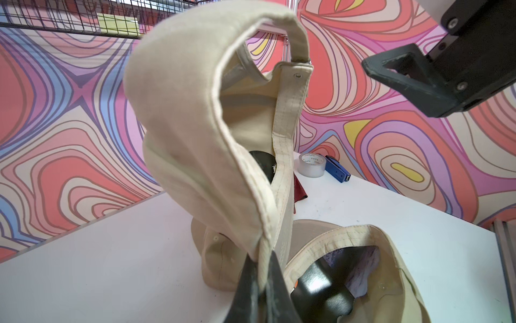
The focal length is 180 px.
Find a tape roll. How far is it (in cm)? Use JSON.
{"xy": [312, 162], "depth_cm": 65.8}
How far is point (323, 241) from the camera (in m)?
0.315
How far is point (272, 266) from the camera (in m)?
0.079
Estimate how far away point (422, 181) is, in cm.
57.9
